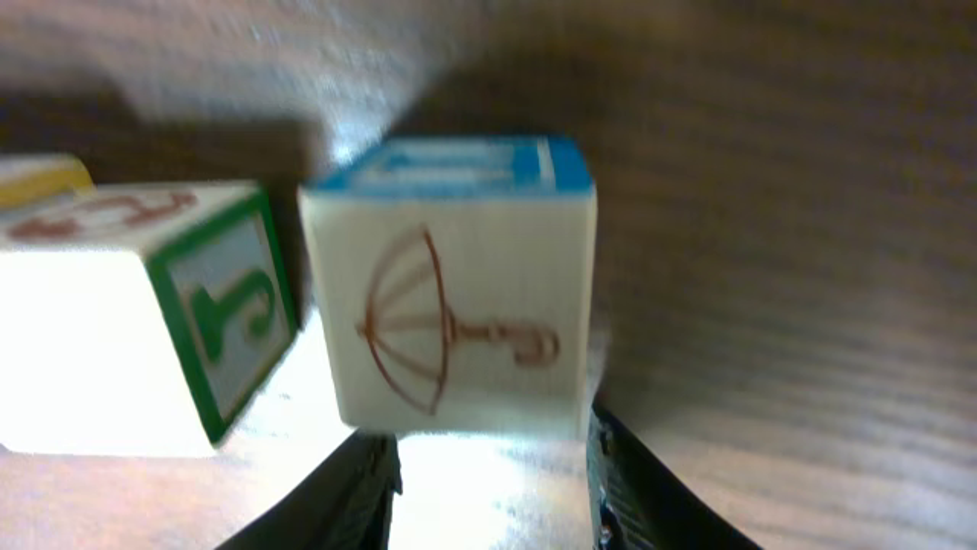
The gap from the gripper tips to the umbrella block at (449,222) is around 6.1 cm.
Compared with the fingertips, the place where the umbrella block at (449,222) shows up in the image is higher.
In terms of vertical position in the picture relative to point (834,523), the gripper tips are further up.
